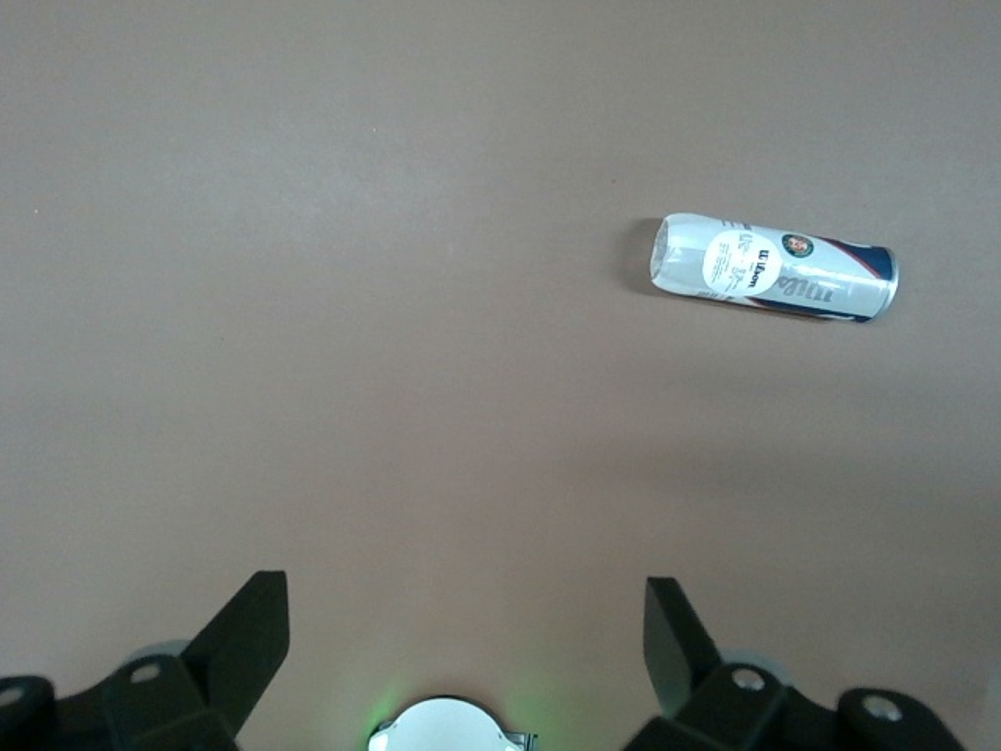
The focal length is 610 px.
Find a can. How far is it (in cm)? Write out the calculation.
Location: (774, 271)
Opposite edges: (768, 307), (781, 231)
Size in the image = √((781 − 768)² + (307 − 231)²) = 77 px
Real size ≈ 6.9 cm
Depth = focal length × real size / size in the image = 610 × 6.9 / 77 = 54.7 cm
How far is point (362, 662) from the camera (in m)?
0.720
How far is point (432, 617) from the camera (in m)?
0.705
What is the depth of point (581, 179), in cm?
60.8
